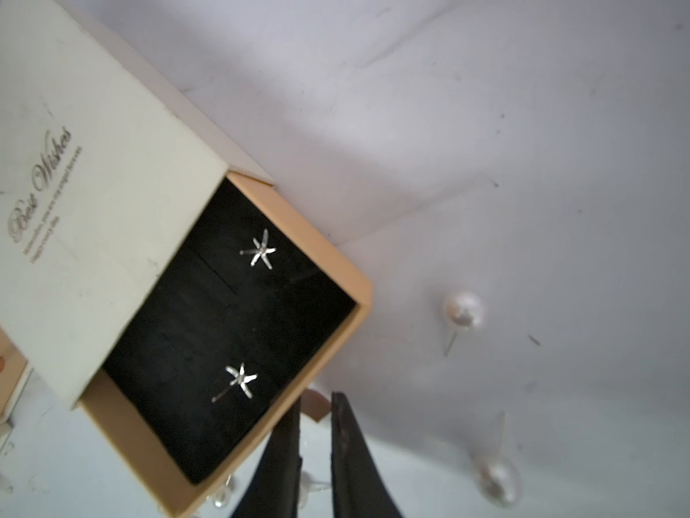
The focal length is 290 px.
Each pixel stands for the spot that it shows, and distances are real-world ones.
Q1. Please give distance of the spot at (x=466, y=363) from the spot at (x=371, y=55).
A1. about 0.100 meters

Q2. What's the depth of the spot at (x=233, y=276) in this frame?
A2. about 0.100 meters

Q3. Give the depth of the spot at (x=371, y=55) relative to the camera.
A3. about 0.096 meters

Q4. If you measured from the camera, would the spot at (x=488, y=371) or the jewelry box seen at (x=79, y=180) be closer?
A4. the jewelry box seen at (x=79, y=180)

Q5. What's the distance from my viewpoint to the spot at (x=66, y=404)?
A5. about 0.085 meters

Q6. Need to know if the spot at (x=98, y=441) is further from the camera than the spot at (x=466, y=363). (Y/N)
A6. Y

Q7. distance from camera to the spot at (x=280, y=297)?
A7. about 0.097 meters

